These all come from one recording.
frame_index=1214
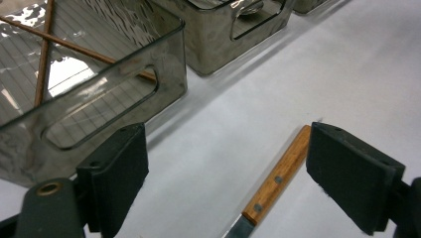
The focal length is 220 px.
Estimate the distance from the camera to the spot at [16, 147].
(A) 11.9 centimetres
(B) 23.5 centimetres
A

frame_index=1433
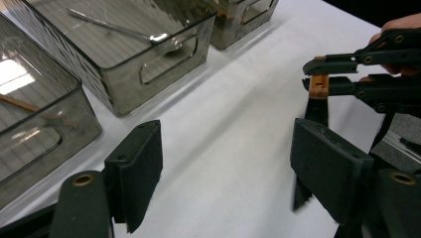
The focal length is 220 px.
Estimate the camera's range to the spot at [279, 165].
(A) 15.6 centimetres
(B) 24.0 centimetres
B

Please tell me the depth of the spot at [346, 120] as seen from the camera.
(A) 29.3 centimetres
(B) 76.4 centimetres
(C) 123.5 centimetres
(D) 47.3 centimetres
A

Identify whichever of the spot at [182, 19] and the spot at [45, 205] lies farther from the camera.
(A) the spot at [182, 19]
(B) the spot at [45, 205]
A

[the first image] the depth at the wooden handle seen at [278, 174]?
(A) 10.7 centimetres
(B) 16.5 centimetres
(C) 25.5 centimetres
B

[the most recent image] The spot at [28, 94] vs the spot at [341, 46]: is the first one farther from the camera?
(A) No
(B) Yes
A

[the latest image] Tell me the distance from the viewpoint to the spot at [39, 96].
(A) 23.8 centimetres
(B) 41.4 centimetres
A

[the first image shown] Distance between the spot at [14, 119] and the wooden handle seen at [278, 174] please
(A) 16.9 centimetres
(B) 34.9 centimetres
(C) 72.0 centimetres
A

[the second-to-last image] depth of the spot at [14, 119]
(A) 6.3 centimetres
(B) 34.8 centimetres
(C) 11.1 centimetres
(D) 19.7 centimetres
C

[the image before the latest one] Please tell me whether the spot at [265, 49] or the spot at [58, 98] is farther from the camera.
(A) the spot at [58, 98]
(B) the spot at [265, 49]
B

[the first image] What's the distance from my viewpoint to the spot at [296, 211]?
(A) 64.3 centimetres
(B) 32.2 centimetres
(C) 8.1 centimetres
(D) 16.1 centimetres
D

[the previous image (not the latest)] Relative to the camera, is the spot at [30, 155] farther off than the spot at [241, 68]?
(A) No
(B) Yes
A

